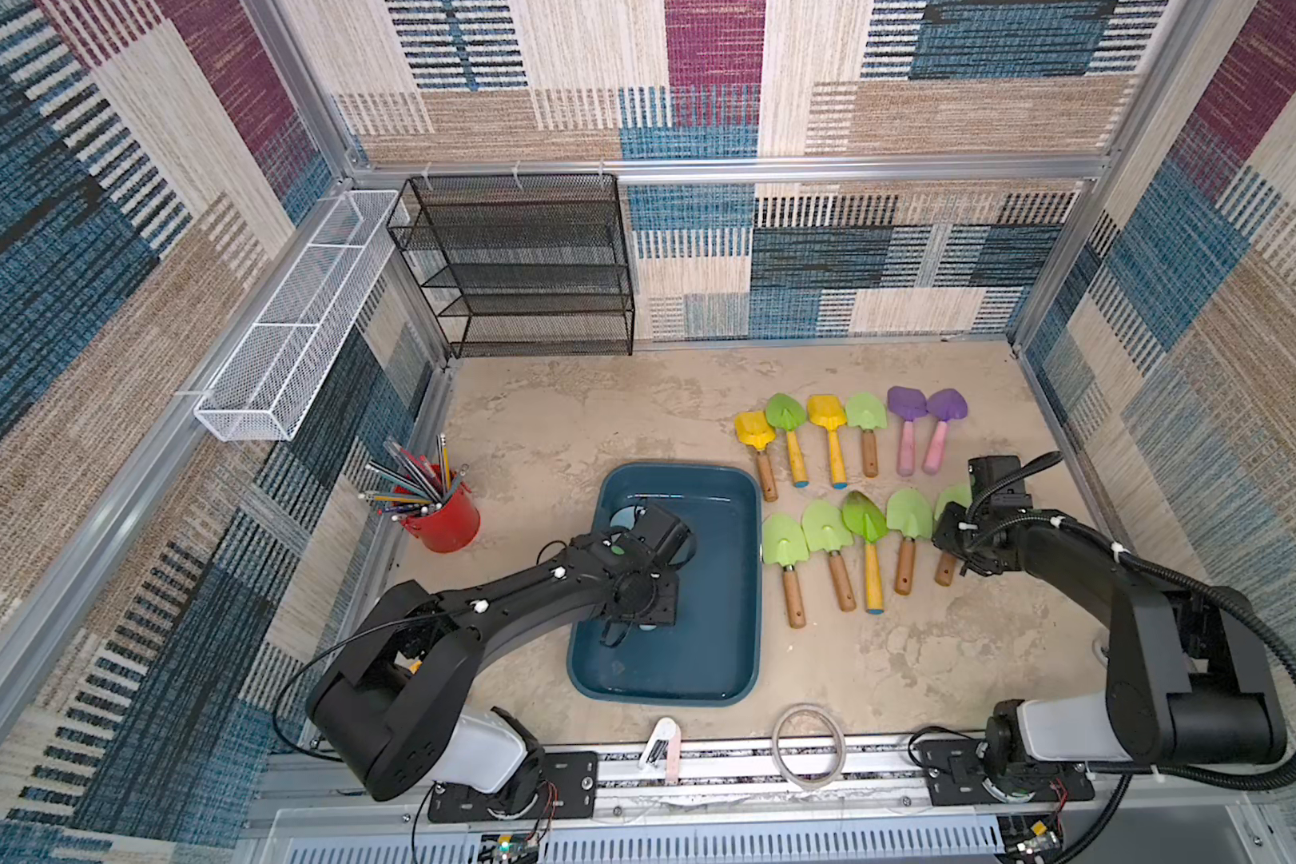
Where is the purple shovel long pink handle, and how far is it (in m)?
(908, 404), 1.112 m
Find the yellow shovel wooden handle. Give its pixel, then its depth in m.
(754, 428), 1.072 m
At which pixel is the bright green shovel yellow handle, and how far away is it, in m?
(861, 515), 0.962 m
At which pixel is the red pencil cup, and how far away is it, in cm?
(451, 528), 95.4 cm
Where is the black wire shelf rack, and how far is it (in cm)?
(516, 264), 111.3 cm
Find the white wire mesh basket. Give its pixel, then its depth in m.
(272, 379), 0.726 m
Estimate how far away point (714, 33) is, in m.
0.81
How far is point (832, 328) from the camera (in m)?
1.26
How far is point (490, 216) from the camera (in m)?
1.04
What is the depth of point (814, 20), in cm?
80.7
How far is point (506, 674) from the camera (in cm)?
83.6
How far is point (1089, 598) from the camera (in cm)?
54.8
